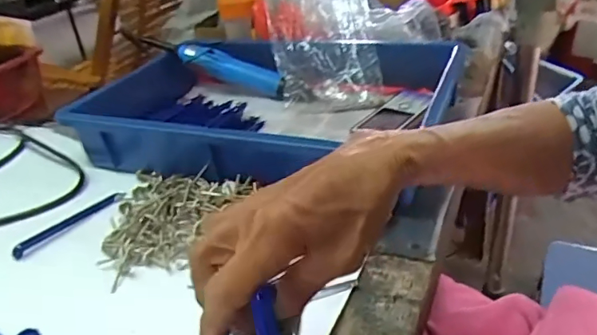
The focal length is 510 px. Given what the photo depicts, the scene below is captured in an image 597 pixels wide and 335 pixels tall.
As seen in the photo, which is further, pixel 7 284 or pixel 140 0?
pixel 140 0

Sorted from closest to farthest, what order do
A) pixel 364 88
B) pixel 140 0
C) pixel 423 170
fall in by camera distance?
1. pixel 423 170
2. pixel 364 88
3. pixel 140 0

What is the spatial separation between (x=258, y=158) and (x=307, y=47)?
0.932 ft

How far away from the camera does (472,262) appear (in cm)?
144.1

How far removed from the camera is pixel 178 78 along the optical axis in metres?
0.802

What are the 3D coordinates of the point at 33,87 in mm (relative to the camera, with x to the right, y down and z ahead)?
(-655, -199, 1263)

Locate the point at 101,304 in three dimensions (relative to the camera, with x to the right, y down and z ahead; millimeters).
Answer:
(-169, 117, 437)

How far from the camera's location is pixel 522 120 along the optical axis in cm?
32.3

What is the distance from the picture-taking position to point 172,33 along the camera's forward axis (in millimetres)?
1112

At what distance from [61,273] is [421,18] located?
563 mm

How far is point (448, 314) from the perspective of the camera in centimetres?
43.9

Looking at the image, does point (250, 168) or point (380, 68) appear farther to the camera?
point (380, 68)

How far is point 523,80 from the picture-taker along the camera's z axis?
86.6cm

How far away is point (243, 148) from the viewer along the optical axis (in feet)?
1.659

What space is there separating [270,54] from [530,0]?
406mm

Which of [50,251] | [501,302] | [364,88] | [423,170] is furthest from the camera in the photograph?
[364,88]

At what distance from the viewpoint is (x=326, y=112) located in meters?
0.696

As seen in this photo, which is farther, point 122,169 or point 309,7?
point 309,7

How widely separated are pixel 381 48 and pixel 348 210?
1.665 feet

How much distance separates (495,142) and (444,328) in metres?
0.200

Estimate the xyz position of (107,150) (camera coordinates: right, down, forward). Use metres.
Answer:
(-0.234, -0.021, 0.624)

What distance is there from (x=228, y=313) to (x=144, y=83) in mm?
613

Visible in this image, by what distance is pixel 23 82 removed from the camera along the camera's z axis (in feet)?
4.007
